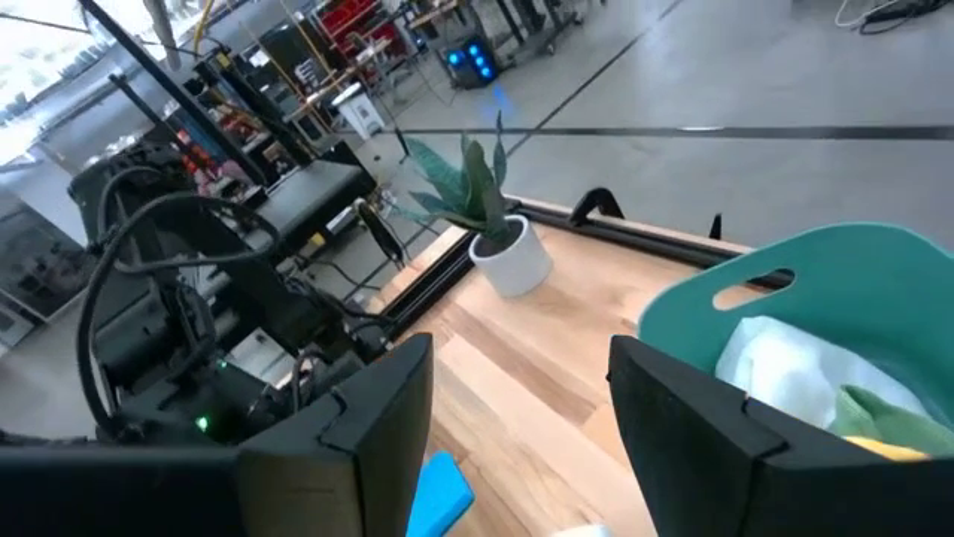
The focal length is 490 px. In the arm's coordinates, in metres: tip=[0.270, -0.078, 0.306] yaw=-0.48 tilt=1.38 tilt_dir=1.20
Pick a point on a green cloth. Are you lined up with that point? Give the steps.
Green cloth: at (869, 418)
Spot straight below the gripper: below the image
Gap right in the image ≈ 0.107 m
Gap up in the image ≈ 0.103 m
Image right, in the arm's axes = (cos(yaw), sin(yaw)) = (cos(-0.48), sin(-0.48)) = (0.887, -0.462)
Image up, in the arm's axes = (-sin(yaw), cos(yaw)) = (0.462, 0.887)
Move = gap right × image right + gap up × image up = 0.107 × (0.887, -0.462) + 0.103 × (0.462, 0.887) = (0.142, 0.042) m
New position = tip + move = (0.270, -0.078) + (0.142, 0.042) = (0.412, -0.036) m
Distance to move = √(0.142² + 0.042²) = 0.148 m
Lined up (within 0.02 m)? 0.148 ≥ 0.02, so no
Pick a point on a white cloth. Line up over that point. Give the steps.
White cloth: at (780, 363)
Spot straight below the gripper: below the image
Gap right in the image ≈ 0.088 m
Gap up in the image ≈ 0.163 m
Image right, in the arm's axes = (cos(yaw), sin(yaw)) = (cos(-0.48), sin(-0.48)) = (0.887, -0.462)
Image up, in the arm's axes = (-sin(yaw), cos(yaw)) = (0.462, 0.887)
Move = gap right × image right + gap up × image up = 0.088 × (0.887, -0.462) + 0.163 × (0.462, 0.887) = (0.153, 0.104) m
New position = tip + move = (0.270, -0.078) + (0.153, 0.104) = (0.423, 0.026) m
Distance to move = √(0.153² + 0.104²) = 0.185 m
Lined up before the move (within 0.02 m)? 0.185 ≥ 0.02, so no
